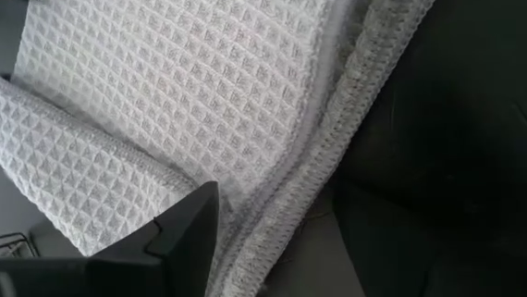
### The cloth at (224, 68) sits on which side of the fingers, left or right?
left

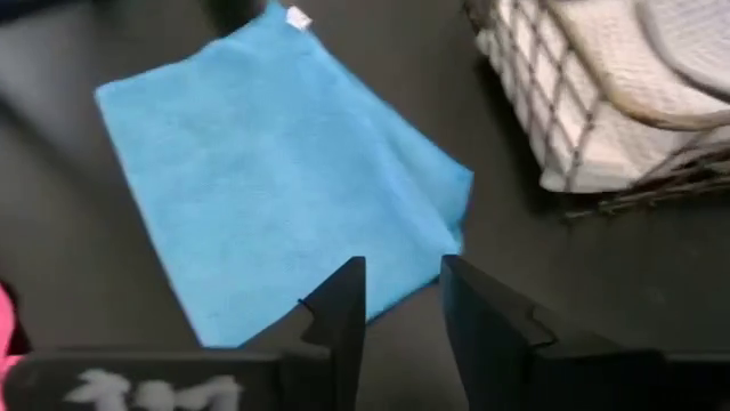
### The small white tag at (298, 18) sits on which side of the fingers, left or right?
left

